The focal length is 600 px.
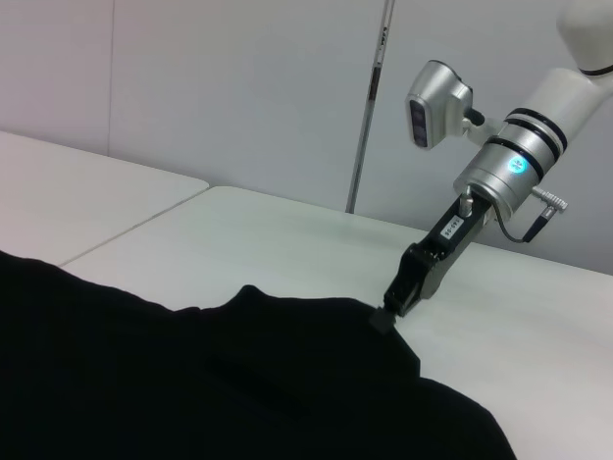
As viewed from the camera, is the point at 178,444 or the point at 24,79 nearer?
the point at 178,444

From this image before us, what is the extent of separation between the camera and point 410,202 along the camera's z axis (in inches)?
31.92

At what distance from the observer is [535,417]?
440 millimetres

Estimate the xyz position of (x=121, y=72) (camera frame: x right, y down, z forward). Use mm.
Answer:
(-265, -226, 858)

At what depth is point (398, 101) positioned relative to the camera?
0.77m

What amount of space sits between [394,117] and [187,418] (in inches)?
20.65

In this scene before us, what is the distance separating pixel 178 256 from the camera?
60.4cm

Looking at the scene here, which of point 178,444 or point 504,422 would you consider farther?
point 504,422

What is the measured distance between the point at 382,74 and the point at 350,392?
48.0cm

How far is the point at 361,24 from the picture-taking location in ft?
2.48

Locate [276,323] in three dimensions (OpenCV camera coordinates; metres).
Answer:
(-0.025, 0.077, 0.491)

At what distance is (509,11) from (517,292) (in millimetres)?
333

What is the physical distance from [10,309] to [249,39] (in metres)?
0.49

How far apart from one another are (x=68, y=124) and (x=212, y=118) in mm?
235

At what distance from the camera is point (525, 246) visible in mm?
801

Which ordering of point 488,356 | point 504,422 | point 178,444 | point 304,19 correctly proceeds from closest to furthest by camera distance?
point 178,444 → point 504,422 → point 488,356 → point 304,19

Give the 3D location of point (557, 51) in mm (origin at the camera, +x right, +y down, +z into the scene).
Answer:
(297, -212, 720)

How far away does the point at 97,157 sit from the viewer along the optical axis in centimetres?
88.1

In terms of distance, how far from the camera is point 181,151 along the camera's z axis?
2.850 ft

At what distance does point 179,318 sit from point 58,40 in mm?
585

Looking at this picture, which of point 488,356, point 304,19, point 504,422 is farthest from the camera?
point 304,19

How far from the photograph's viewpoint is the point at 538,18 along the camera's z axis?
2.334 feet

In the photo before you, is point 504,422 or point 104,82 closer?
point 504,422
